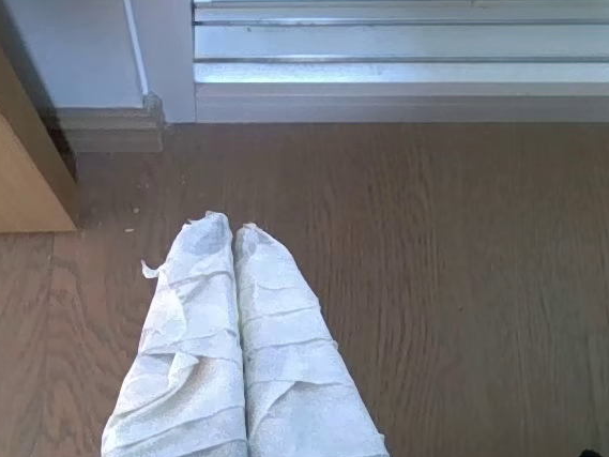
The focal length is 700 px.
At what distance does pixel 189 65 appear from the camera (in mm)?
659

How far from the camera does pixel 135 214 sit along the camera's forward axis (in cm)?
73.4

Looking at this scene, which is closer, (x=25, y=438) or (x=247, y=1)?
(x=25, y=438)

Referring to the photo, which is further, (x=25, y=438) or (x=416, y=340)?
(x=416, y=340)

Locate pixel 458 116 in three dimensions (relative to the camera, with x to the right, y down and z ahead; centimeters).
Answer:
(15.8, -11.9, 80.5)

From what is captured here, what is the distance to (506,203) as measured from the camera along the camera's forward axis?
79.8 cm

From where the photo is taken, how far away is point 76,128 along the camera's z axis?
2.291 feet

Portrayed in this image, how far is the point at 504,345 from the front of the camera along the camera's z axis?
0.755 meters

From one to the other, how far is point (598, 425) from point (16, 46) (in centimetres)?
65.3

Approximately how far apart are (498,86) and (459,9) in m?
0.089

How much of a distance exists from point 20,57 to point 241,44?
0.781 ft

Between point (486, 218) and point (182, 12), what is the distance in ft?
1.303

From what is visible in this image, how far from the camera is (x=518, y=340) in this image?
758 mm

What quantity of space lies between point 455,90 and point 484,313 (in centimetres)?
22.8

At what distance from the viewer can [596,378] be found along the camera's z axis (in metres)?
0.758

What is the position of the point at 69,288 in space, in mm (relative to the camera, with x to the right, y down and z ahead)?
(-244, 62, 698)

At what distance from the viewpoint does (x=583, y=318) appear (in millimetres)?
774

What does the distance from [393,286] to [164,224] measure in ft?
0.811

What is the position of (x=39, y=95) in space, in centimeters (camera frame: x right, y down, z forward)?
(-25.3, -12.9, 64.4)

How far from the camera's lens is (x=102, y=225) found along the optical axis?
2.375 feet

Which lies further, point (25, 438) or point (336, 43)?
point (336, 43)
